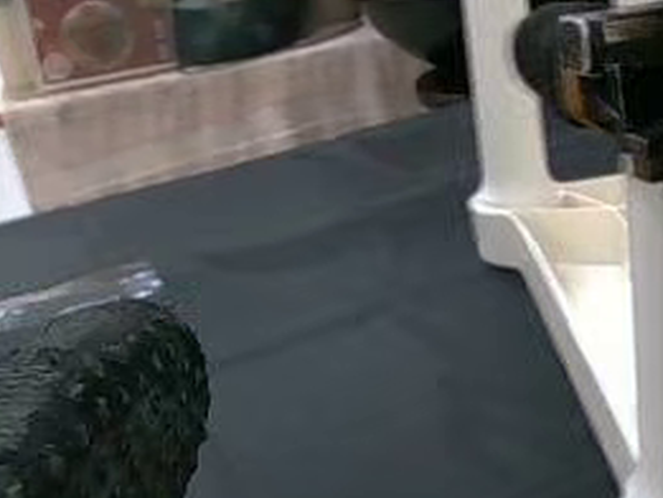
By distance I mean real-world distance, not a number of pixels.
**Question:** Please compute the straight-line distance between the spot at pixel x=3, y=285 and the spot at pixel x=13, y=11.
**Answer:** 67.3 centimetres

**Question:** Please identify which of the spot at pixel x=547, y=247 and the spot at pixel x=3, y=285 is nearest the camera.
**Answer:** The spot at pixel x=547, y=247, it seems.

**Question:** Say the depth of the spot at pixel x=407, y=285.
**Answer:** 57.9 centimetres from the camera.

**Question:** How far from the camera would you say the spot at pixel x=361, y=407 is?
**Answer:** The depth is 47.0 centimetres.

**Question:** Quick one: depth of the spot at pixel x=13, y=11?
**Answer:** It's about 127.3 centimetres away.

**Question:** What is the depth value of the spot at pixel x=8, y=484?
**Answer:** Close to 7.0 centimetres.

